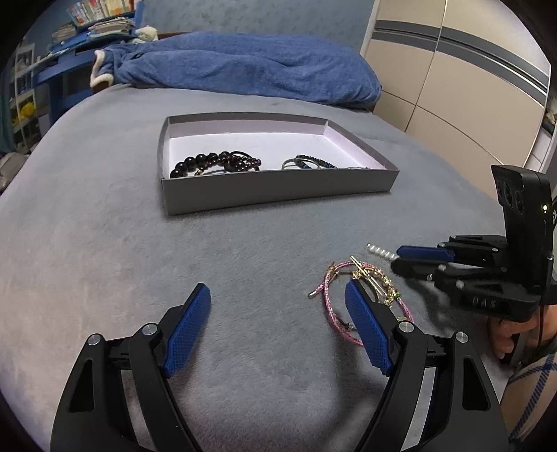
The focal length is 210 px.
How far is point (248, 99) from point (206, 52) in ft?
1.45

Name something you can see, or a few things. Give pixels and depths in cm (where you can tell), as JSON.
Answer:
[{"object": "blue-silver bracelet", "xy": [310, 162]}, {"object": "grey bed", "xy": [104, 243], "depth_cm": 12.6}, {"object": "grey tray", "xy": [279, 190], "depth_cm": 19.3}, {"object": "pink cord bracelet", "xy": [331, 299]}, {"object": "wardrobe", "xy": [453, 70]}, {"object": "pearl hair clip", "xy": [379, 251], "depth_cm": 18.3}]

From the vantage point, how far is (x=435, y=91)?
0.93m

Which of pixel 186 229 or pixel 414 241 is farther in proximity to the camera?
pixel 414 241

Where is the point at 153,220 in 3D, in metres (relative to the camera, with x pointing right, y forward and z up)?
(-0.104, 0.156, 0.008)

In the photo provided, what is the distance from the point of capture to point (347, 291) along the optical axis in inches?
4.44

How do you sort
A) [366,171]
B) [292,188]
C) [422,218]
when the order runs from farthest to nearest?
[422,218], [366,171], [292,188]

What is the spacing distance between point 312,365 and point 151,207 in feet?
0.57

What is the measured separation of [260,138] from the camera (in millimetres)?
315

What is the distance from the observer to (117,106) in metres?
0.39

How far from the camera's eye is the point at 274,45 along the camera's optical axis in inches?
31.60

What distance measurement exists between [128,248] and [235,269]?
0.275 ft

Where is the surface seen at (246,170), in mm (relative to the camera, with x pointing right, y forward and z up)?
(-33, 219, 63)

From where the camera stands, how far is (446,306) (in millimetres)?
147

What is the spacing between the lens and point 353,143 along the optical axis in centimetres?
33.3

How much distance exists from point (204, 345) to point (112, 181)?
0.20 meters

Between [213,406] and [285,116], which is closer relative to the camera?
[213,406]

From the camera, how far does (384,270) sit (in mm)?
167
